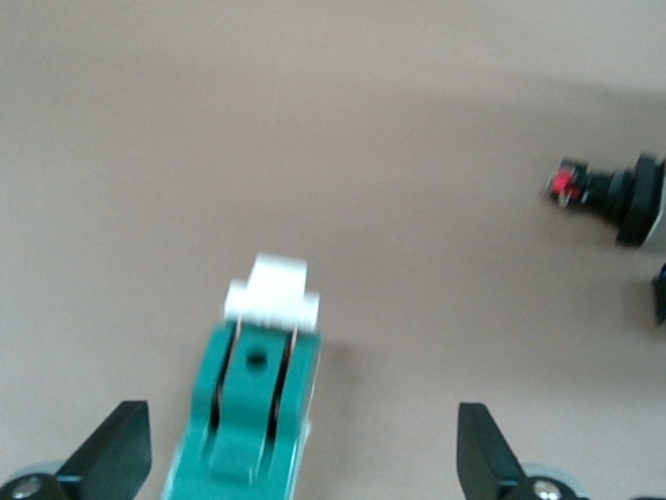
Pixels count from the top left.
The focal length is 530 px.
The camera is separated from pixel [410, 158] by 345mm.
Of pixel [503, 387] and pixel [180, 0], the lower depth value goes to pixel [503, 387].
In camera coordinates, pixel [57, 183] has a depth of 309mm.
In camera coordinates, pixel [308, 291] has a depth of 278mm.
